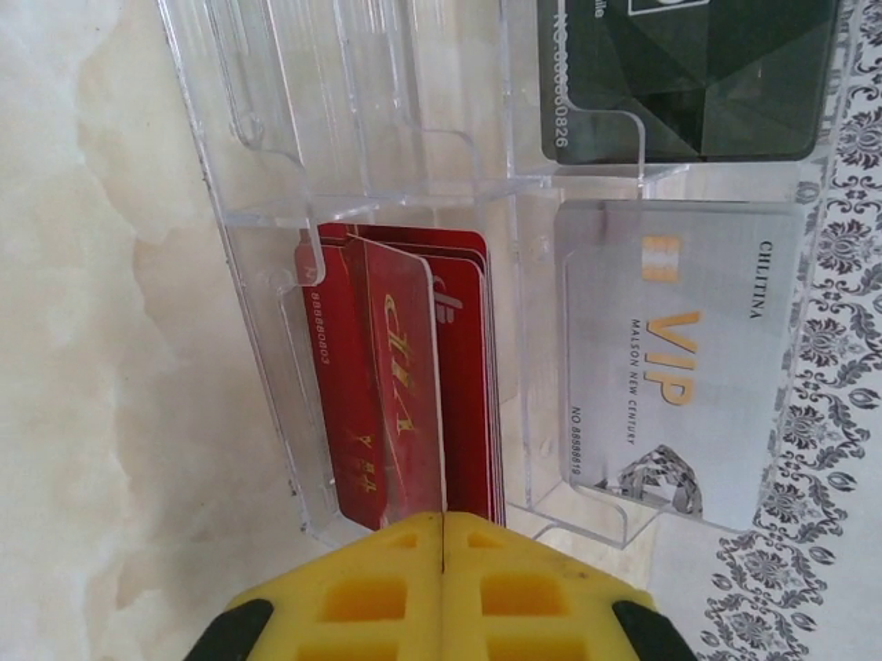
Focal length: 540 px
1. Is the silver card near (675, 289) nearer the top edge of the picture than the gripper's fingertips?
Yes.
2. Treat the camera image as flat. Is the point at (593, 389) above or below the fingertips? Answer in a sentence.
In the camera image, the point at (593, 389) is above the fingertips.
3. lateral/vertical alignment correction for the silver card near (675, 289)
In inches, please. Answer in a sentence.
Jog 2.2 inches right and 1.1 inches up.
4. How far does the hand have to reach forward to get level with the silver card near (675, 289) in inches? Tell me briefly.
2.0 inches.
